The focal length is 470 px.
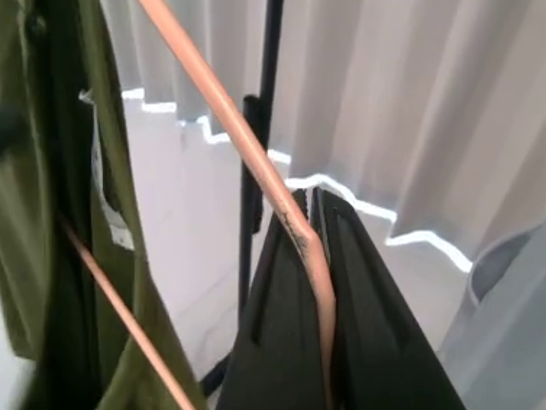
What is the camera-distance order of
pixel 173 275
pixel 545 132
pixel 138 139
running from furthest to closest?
pixel 138 139
pixel 173 275
pixel 545 132

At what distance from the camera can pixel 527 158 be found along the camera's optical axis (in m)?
1.171

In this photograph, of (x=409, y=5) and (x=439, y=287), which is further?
(x=439, y=287)

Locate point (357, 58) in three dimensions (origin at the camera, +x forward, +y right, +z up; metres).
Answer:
(1.336, 0.239, 0.414)

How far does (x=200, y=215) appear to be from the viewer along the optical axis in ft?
5.037

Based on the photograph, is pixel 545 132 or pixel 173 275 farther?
pixel 173 275

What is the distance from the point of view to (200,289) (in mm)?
1336

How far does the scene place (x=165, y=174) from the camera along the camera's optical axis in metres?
1.653

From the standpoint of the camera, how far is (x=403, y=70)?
125.7 centimetres

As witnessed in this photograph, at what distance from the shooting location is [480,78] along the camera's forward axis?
1140 mm

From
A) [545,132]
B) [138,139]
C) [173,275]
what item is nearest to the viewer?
[545,132]

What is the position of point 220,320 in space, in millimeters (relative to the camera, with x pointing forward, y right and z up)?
(1269, -141, -316)

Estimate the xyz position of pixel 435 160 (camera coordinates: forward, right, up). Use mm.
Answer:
(1334, 462, 128)

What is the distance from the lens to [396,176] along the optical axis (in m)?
1.479

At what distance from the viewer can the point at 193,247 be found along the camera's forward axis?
4.726ft

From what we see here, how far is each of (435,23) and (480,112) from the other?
0.818 feet

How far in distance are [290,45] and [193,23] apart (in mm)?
372

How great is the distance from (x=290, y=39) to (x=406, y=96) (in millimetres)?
393

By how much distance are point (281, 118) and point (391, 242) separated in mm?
562

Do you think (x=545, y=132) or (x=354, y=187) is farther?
(x=354, y=187)

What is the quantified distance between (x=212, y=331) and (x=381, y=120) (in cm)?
77.5

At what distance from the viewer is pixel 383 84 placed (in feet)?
4.340

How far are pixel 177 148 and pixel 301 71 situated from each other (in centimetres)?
57.6
